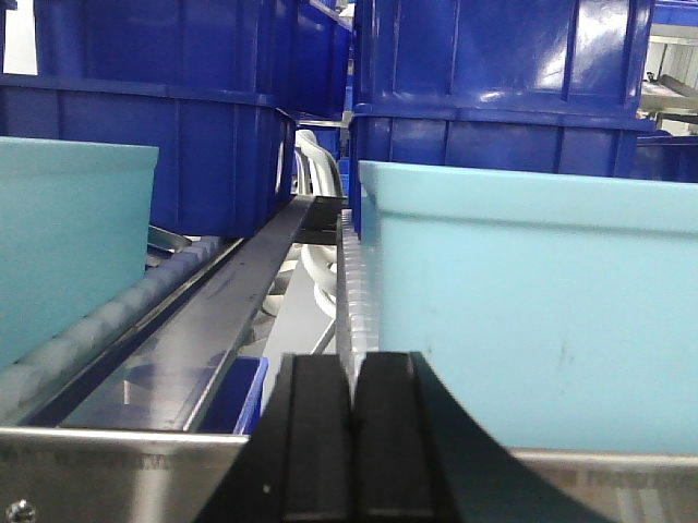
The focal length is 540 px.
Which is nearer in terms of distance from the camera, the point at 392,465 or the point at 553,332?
the point at 392,465

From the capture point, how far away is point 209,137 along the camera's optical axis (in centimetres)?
62.3

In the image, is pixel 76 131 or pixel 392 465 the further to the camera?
pixel 76 131

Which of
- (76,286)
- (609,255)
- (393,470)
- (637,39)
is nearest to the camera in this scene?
(393,470)

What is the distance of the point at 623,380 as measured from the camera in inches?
8.75

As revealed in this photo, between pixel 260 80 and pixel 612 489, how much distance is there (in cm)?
57.8

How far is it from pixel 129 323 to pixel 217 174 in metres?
0.277

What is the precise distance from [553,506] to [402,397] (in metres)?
0.032

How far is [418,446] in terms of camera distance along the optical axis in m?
0.083

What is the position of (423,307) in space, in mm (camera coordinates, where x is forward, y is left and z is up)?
(213, -30, -25)

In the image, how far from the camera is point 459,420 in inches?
3.50

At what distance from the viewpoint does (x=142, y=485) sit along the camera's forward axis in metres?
0.216

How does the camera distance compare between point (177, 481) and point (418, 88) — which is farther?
point (418, 88)

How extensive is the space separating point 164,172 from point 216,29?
19.1 centimetres

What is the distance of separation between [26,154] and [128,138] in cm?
37.4

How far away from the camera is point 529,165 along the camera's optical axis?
631 mm

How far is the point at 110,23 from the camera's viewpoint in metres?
0.657

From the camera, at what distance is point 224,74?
672 mm

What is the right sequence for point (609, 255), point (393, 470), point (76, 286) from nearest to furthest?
point (393, 470)
point (609, 255)
point (76, 286)

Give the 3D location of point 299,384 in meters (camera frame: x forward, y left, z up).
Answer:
(0.103, 0.009, -0.027)

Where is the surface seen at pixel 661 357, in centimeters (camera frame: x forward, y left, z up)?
(21.9, -12.6, -4.6)

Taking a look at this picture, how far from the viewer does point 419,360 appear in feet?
0.362

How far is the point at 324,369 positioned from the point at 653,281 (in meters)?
0.159
